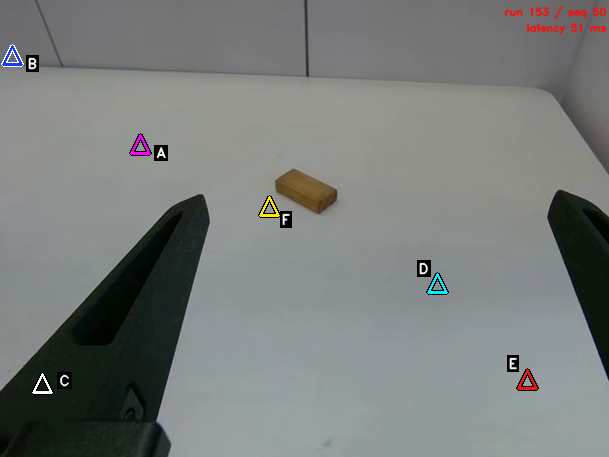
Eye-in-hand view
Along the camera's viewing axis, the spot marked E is 30.7 cm out.
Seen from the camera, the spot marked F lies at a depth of 44.6 cm.
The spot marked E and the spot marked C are 32.4 cm apart.
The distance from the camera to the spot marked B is 66.6 cm.
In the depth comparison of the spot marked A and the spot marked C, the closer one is the spot marked C.
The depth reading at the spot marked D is 37.6 cm.
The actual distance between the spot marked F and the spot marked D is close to 17.7 cm.
